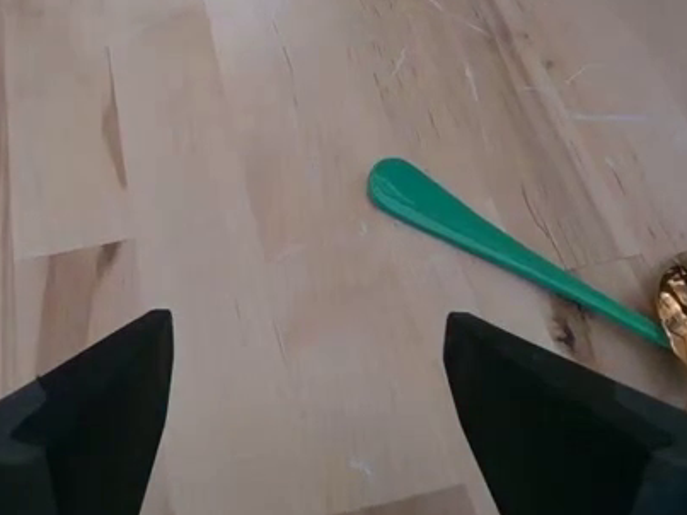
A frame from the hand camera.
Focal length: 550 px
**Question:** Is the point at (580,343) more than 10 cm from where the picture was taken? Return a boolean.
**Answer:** True

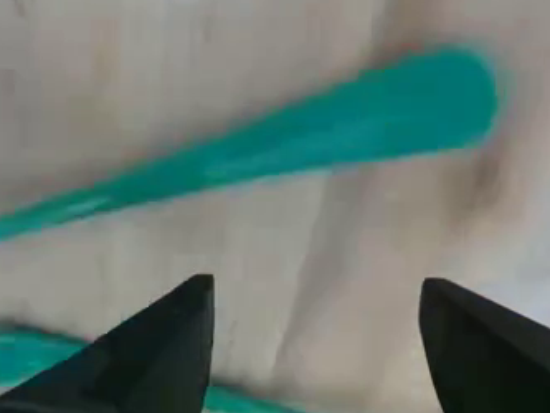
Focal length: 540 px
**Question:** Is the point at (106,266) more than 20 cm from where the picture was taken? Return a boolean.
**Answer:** False

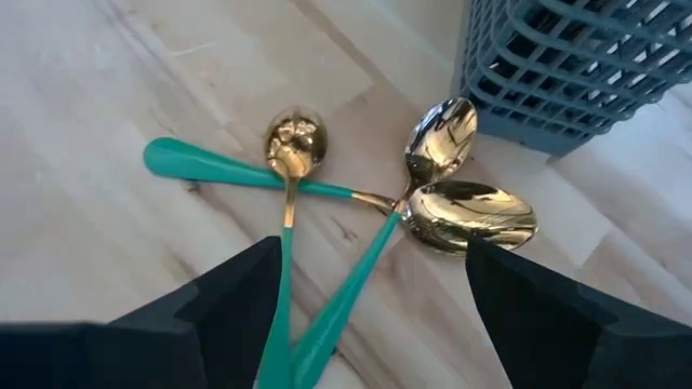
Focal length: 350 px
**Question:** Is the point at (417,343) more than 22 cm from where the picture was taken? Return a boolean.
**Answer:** False

